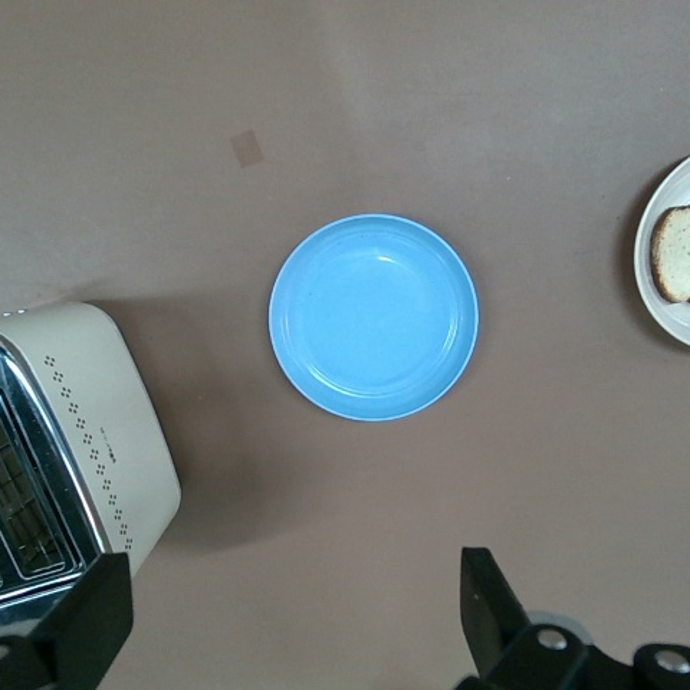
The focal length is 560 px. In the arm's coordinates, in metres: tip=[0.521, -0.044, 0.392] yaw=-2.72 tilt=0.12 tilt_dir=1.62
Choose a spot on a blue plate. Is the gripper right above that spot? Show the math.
Blue plate: pixel (374, 302)
Where the gripper would land: (342, 333)
Error right in the image: about 0.032 m
Error up in the image: about 0.030 m
Image right, in the arm's axes = (cos(yaw), sin(yaw)) = (cos(-2.72), sin(-2.72)) = (-0.912, -0.409)
Image up, in the arm's axes = (-sin(yaw), cos(yaw)) = (0.409, -0.912)
Move = error right * image right + error up * image up = 0.032 * (-0.912, -0.409) + 0.030 * (0.409, -0.912) = (-0.017, -0.040) m
Target = tip + move = (0.521, -0.044) + (-0.017, -0.040) = (0.504, -0.084) m
Length of the move = sqrt((-0.017)^2 + (-0.040)^2) = 0.043 m
Lined up (within 0.02 m)? 0.043 >= 0.02, so no
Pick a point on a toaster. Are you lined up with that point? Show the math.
Toaster: pixel (32, 396)
Where the gripper would land: (342, 333)
Error right in the image: about -0.213 m
Error up in the image: about -0.011 m
Image right, in the arm's axes = (cos(yaw), sin(yaw)) = (cos(-2.72), sin(-2.72)) = (-0.912, -0.409)
Image up, in the arm's axes = (-sin(yaw), cos(yaw)) = (0.409, -0.912)
Move = error right * image right + error up * image up = -0.213 * (-0.912, -0.409) + (-0.011) * (0.409, -0.912) = (0.190, 0.097) m
Target = tip + move = (0.521, -0.044) + (0.190, 0.097) = (0.711, 0.053) m
Length of the move = sqrt(0.190^2 + 0.097^2) = 0.213 m
Lined up (within 0.02 m)? 0.213 >= 0.02, so no
